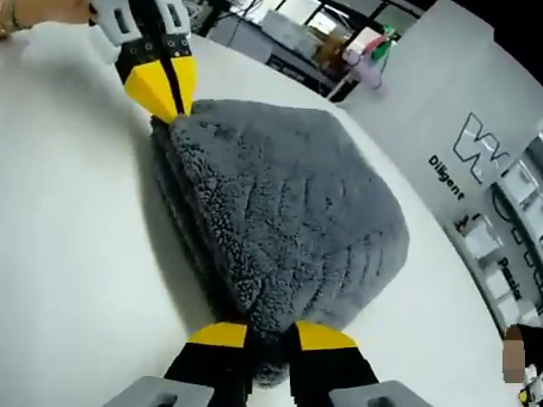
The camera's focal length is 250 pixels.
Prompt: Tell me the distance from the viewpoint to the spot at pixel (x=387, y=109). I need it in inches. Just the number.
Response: 89.2

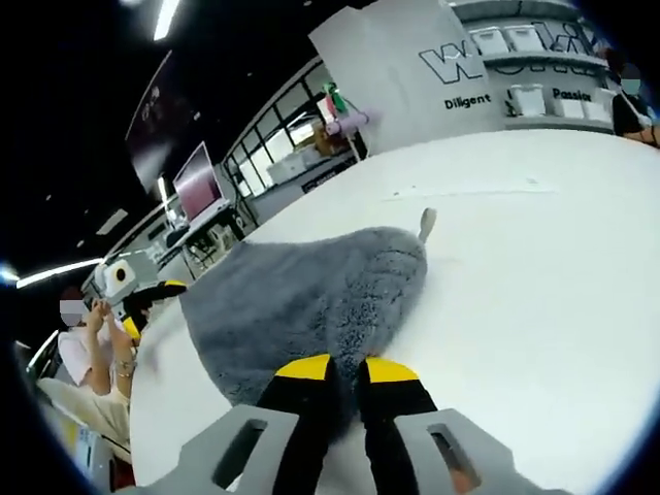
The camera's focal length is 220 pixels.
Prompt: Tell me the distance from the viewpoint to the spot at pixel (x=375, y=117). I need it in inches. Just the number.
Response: 83.2

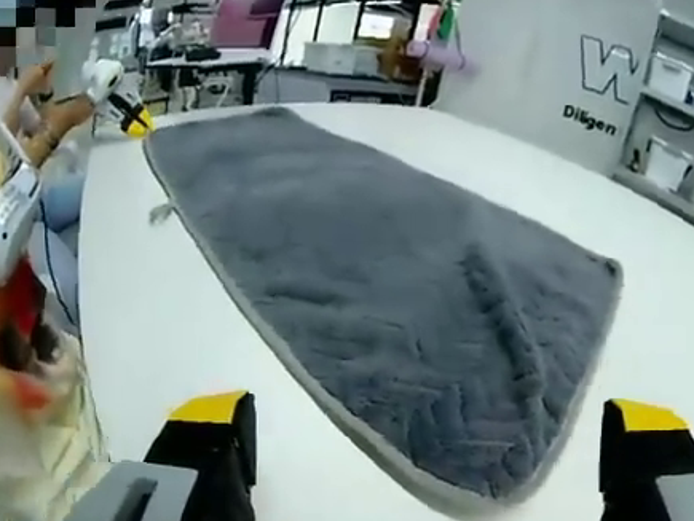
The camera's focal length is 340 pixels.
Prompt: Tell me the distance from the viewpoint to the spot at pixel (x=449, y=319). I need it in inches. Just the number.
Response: 8.4

